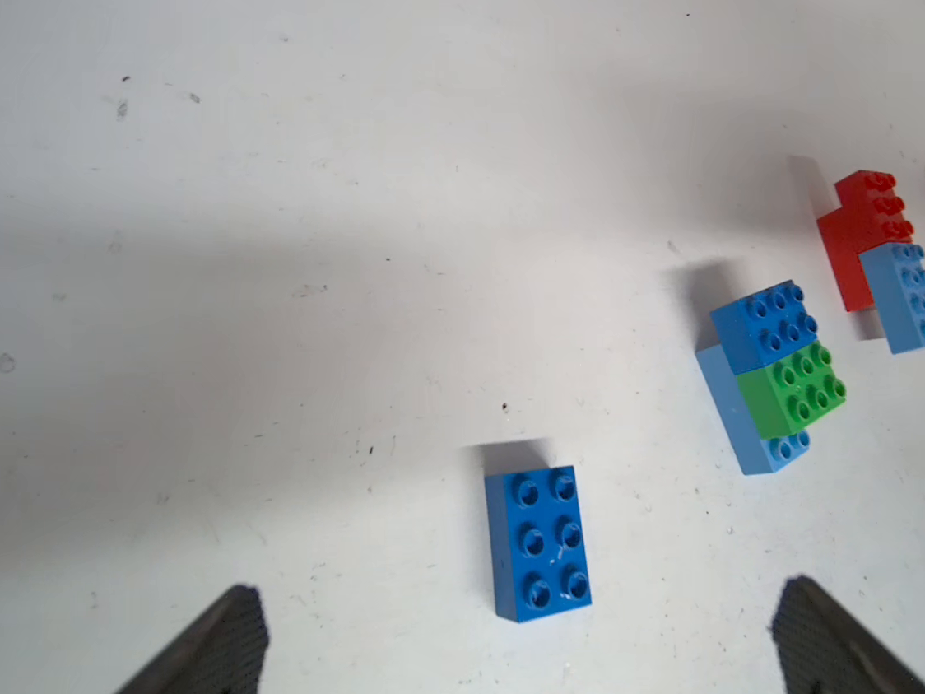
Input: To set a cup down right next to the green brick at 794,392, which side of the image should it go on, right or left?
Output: right
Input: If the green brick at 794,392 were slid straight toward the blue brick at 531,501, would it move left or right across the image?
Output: left
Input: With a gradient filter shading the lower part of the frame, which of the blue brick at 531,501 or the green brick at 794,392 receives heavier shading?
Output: the blue brick
